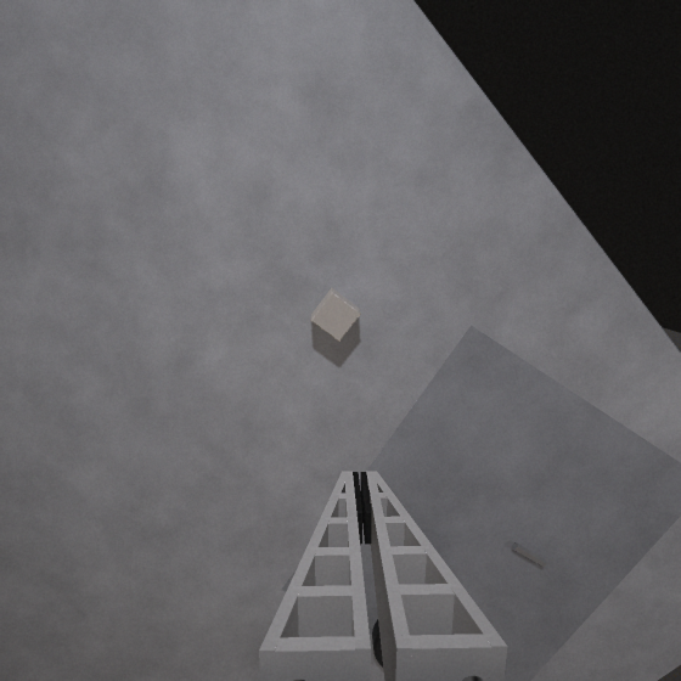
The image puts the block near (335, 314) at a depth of 16.4 inches.
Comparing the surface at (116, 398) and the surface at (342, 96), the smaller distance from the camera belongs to the surface at (342, 96).
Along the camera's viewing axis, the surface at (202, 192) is 16.5 inches out.
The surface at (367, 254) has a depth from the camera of 17.2 inches.
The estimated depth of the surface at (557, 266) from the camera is 17.6 inches.
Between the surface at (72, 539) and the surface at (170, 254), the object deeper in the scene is the surface at (72, 539).
